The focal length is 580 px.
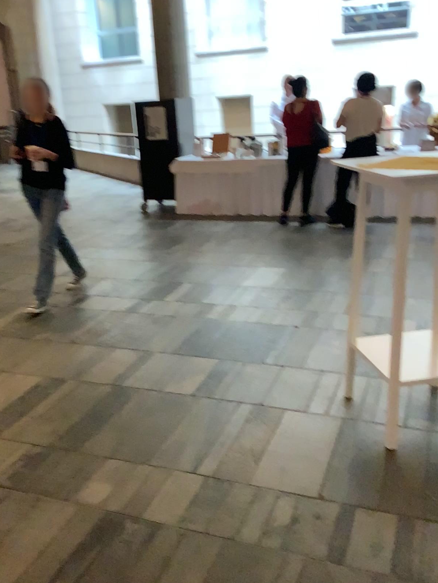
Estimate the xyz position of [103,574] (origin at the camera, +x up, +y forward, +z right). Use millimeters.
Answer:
(-938, 1958, -385)

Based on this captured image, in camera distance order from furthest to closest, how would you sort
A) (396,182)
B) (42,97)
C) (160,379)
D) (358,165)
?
(42,97), (160,379), (358,165), (396,182)

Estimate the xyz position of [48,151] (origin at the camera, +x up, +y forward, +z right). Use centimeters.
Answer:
(103, 428, -126)

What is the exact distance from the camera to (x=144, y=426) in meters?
2.82

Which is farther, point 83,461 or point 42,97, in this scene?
point 42,97

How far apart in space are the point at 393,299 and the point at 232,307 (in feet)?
6.45

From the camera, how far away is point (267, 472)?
243cm

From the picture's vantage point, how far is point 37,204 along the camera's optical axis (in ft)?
14.9

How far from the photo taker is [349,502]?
2.23 meters

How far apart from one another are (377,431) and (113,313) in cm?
226

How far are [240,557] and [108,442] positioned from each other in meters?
0.93

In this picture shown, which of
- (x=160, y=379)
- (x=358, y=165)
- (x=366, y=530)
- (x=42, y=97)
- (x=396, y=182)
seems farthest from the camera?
(x=42, y=97)

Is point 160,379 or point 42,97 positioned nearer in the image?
point 160,379

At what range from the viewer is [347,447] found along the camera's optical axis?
8.40ft

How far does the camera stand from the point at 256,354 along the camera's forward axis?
3.49 m

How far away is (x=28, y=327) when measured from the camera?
13.5 ft

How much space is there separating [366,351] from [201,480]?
93 cm

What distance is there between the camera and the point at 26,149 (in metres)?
4.32

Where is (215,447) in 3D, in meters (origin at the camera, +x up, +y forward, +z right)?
(-0.70, 2.62, -0.02)

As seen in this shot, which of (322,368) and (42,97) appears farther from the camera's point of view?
(42,97)

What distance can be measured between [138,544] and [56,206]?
10.3 feet

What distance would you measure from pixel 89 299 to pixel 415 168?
2.98 m

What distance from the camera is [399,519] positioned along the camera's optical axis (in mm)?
2131
